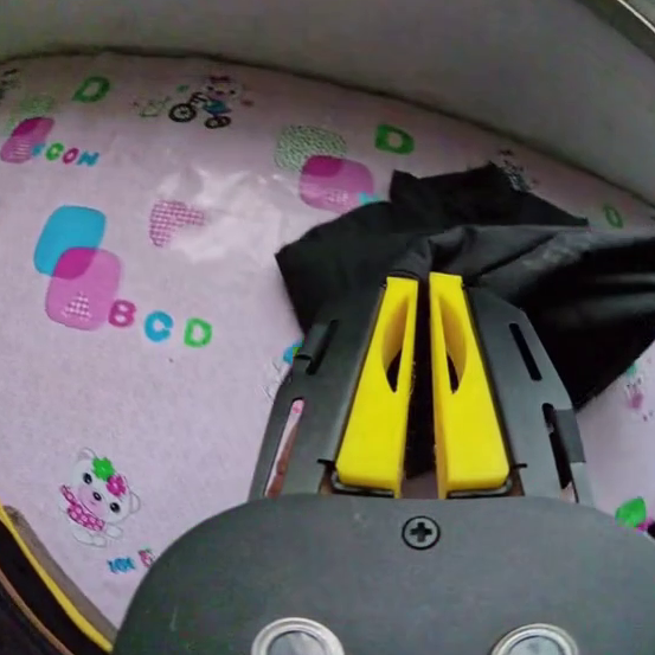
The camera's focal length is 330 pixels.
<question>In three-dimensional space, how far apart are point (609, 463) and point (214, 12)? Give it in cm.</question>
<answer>97.7 cm</answer>
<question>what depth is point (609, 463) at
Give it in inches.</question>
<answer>14.9 in</answer>
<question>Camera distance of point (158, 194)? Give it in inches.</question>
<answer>15.7 in</answer>
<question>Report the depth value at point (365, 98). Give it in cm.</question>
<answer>50.0 cm</answer>
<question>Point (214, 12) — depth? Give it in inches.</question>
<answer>15.1 in</answer>
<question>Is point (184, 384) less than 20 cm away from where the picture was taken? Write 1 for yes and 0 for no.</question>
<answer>0</answer>
